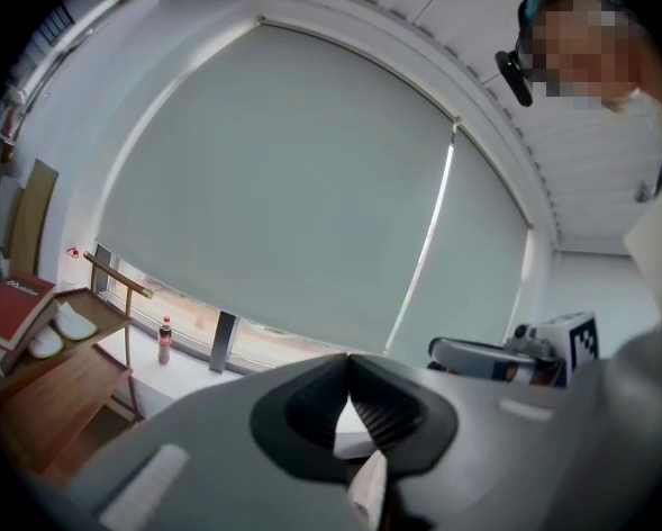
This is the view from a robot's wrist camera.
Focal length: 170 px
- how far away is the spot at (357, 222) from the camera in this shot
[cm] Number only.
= 80.2
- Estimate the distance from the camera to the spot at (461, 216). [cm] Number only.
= 98.8
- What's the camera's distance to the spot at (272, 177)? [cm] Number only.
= 69.1
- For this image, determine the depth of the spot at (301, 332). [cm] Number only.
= 76.1
